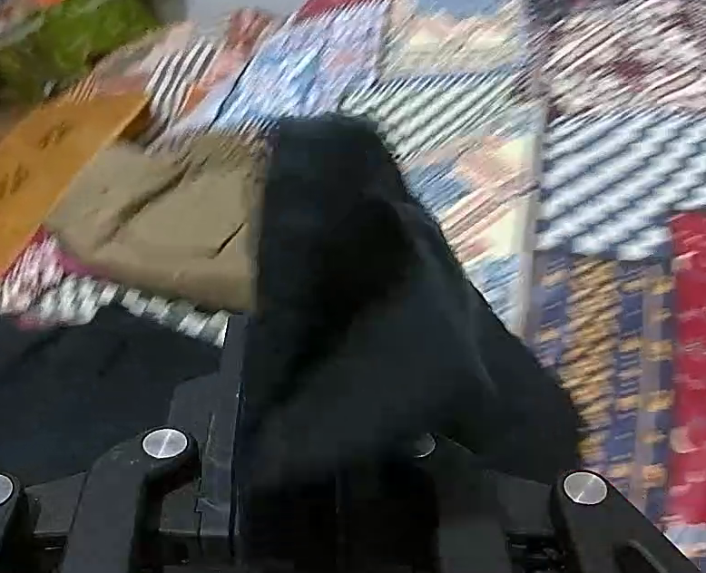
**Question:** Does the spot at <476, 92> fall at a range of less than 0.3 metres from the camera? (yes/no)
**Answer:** no

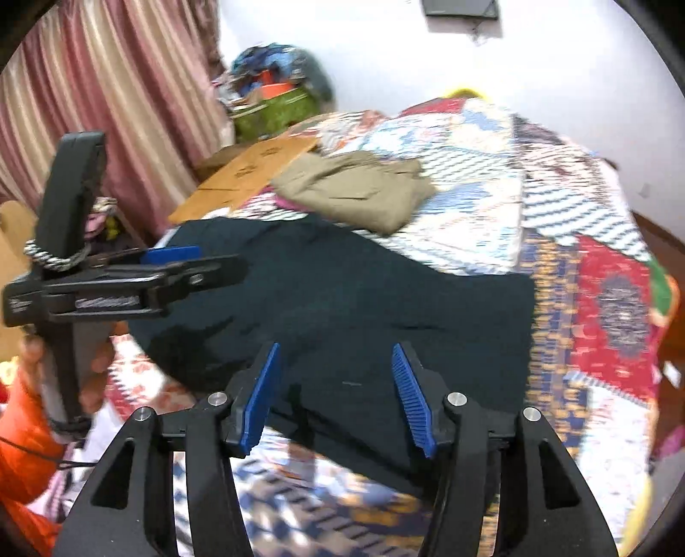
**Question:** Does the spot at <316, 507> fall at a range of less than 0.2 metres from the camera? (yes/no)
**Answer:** yes

